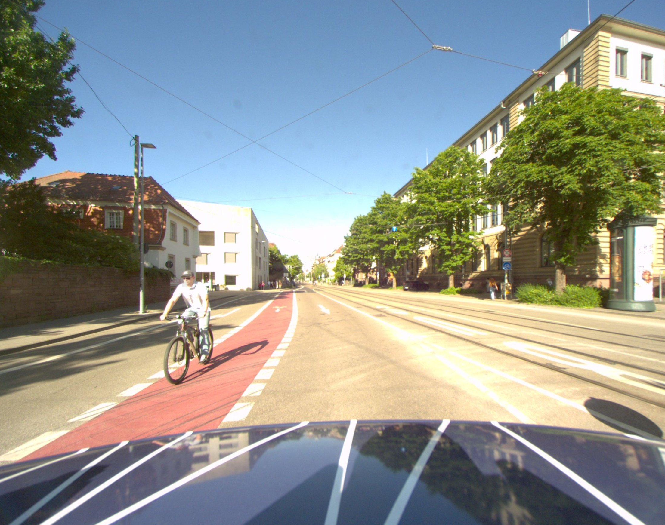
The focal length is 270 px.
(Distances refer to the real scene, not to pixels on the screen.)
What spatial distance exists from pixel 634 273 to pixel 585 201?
4.09 metres

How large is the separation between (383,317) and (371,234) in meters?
31.9

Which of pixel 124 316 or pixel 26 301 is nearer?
pixel 26 301

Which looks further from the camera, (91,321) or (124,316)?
(124,316)

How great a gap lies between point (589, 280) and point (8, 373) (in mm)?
28010

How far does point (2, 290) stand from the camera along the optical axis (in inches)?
408

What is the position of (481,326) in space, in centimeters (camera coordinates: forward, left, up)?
(888, -517, -222)

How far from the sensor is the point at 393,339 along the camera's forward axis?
24.7 ft

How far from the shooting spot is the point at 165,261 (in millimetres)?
24616

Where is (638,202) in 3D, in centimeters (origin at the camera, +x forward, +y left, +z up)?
(1125, -1359, 265)

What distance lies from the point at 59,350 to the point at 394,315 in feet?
36.8

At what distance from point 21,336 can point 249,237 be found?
38062mm

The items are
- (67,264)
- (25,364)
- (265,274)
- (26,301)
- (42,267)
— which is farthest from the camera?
(265,274)

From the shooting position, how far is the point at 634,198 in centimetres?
1150

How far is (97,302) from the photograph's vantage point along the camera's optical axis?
14836 mm

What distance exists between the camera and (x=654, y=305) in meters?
13.9

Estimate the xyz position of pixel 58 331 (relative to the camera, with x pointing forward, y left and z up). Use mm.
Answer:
(10302, 9536, -2475)

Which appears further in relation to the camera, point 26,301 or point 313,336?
point 26,301

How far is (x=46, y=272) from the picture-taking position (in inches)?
475

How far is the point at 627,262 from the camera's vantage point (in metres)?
11.9

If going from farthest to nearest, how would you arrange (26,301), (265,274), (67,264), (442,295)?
1. (265,274)
2. (442,295)
3. (67,264)
4. (26,301)

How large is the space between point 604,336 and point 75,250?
77.4 ft

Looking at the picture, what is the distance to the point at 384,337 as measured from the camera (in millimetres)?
7821
